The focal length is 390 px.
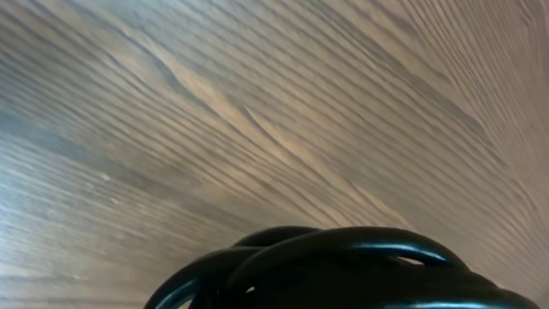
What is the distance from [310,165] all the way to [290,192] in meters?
0.03

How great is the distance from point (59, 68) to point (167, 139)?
0.244ft

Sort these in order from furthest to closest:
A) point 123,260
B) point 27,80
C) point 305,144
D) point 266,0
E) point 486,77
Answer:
point 486,77, point 305,144, point 123,260, point 266,0, point 27,80

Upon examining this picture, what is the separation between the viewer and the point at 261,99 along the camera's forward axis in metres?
0.27

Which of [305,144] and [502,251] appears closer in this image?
[305,144]

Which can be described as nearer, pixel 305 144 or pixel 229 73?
pixel 229 73

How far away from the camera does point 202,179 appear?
272 mm

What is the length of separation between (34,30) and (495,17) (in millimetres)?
348

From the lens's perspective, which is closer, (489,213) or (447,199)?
(447,199)

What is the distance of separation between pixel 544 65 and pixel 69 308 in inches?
19.33

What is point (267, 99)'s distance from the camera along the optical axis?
0.882ft

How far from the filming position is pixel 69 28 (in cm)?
18.9

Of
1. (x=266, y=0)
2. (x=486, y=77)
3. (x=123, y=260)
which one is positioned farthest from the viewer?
(x=486, y=77)

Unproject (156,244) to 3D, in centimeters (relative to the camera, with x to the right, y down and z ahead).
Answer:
(-8.7, 6.6, 27.9)

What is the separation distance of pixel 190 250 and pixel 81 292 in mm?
83

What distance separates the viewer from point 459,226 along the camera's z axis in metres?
0.50

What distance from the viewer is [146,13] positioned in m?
0.20

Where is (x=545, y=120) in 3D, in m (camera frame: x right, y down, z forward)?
(0.313, -0.039, 0.479)

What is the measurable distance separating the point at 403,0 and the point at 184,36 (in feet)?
0.54

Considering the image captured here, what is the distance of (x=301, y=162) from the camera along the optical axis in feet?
1.02

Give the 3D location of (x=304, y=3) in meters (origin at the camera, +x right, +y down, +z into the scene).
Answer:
(0.018, -0.094, 0.250)

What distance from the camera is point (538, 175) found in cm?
54.4

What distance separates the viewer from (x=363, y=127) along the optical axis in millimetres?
329
